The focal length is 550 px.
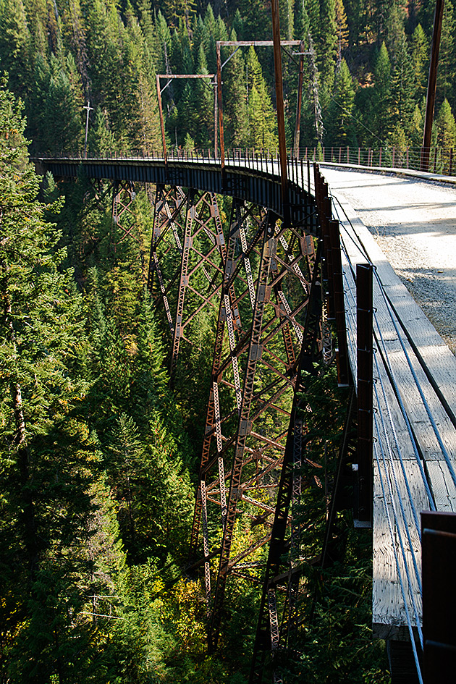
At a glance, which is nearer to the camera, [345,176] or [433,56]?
[433,56]

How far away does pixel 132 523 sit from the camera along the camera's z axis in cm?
2116

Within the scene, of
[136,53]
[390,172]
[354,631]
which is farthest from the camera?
[136,53]

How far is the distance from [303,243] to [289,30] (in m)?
63.0

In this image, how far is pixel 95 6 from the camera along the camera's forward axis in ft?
220

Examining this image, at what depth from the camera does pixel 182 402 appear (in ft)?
84.2

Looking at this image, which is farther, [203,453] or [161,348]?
[161,348]

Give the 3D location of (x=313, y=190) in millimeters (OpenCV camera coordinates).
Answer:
(1425, -2535, 9289)

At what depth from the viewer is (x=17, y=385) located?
11.2m

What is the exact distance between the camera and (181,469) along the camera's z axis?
22.1m

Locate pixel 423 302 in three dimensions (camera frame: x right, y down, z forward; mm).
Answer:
(1945, -397, 5527)

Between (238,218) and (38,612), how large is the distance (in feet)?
33.2

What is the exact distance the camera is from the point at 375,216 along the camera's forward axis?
9.89 metres

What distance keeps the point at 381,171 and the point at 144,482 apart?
14450 mm

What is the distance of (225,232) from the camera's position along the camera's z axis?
42.0m

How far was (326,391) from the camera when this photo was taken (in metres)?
6.88

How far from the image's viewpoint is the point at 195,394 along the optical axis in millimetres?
25000

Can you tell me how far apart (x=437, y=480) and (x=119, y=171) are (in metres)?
34.8

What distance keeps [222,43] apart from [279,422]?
47.8ft

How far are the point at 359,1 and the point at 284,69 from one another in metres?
17.9

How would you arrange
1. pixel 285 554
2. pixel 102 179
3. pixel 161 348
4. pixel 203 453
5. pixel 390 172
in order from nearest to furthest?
pixel 285 554 → pixel 203 453 → pixel 390 172 → pixel 161 348 → pixel 102 179

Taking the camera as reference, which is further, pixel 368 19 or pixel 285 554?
pixel 368 19

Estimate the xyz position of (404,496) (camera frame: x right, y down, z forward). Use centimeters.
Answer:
(80, 70, 252)
